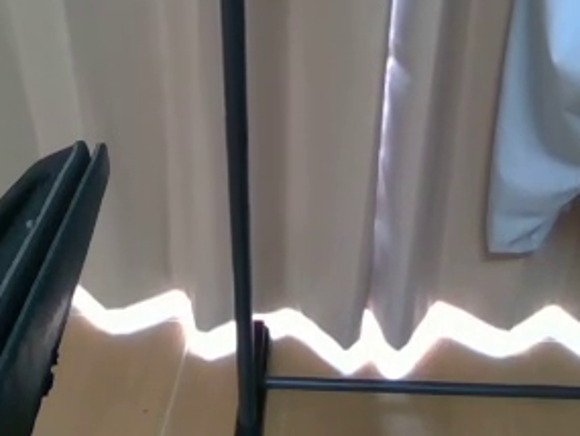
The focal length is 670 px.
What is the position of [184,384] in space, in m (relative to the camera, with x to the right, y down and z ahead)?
(-0.164, 0.252, 1.024)

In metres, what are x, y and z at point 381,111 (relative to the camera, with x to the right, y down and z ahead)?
(0.112, -0.134, 0.829)

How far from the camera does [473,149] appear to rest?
0.87m

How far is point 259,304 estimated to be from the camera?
1085mm

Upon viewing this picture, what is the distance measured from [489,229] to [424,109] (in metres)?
0.21

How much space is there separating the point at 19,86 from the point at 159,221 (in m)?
0.27

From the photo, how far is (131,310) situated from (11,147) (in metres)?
0.33

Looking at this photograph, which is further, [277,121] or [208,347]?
[208,347]

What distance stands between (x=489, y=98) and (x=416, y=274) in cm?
28.7

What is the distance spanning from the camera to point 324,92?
843mm

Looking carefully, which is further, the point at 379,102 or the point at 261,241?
the point at 261,241

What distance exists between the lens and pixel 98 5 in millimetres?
783

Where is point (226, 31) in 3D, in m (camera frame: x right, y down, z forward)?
(-0.059, -0.167, 0.592)

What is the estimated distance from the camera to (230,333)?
3.542ft

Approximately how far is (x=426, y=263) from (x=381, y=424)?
0.24 m

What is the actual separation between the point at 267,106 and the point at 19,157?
14.90 inches

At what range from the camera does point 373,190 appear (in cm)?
89.7

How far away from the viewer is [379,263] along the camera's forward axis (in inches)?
38.27

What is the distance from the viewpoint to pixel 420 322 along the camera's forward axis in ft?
3.46

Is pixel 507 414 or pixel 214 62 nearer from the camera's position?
pixel 214 62

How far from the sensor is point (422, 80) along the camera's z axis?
0.79 metres
